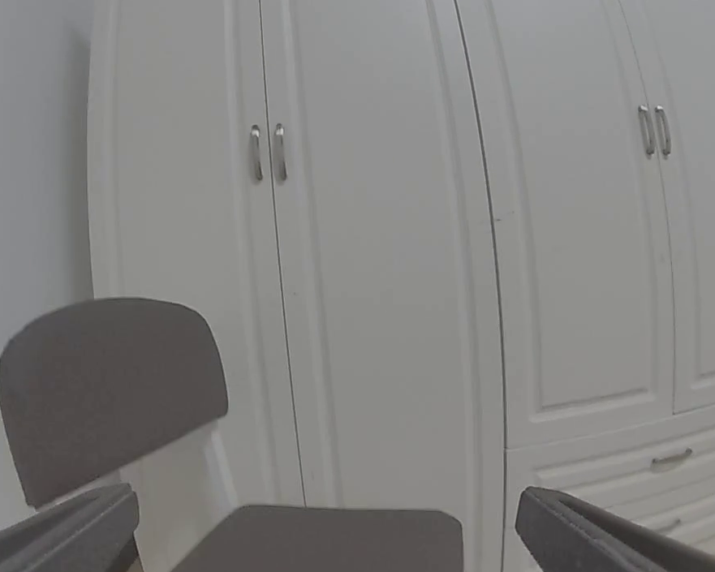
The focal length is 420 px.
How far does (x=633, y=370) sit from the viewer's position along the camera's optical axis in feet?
2.536

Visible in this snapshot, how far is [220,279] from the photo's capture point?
0.761m

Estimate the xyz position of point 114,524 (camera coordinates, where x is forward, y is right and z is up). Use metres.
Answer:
(0.079, -0.055, -0.055)

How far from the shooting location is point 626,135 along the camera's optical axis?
761mm

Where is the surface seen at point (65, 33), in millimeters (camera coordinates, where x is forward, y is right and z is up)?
(901, -806, 712)

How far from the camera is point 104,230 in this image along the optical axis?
2.487ft

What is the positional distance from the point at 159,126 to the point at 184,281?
0.317m

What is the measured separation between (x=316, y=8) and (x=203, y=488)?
3.267 feet

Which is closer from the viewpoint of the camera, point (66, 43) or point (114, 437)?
point (114, 437)

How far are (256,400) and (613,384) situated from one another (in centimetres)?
71.4

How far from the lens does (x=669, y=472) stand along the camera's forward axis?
77.6 cm

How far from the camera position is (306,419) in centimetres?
77.0

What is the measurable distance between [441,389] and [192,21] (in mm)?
898

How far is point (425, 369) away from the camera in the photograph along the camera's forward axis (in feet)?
2.522

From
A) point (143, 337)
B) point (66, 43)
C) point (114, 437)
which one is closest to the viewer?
point (114, 437)

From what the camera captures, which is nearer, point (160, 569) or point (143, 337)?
point (143, 337)

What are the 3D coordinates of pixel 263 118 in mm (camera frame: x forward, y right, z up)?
(754, -176, 319)

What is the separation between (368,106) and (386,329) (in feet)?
1.368

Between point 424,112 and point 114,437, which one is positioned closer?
point 114,437

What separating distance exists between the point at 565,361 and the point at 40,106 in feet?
4.360

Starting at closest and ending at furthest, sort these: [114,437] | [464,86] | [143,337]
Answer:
[114,437] → [143,337] → [464,86]

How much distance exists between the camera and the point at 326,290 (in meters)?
0.763

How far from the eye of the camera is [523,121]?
759 millimetres
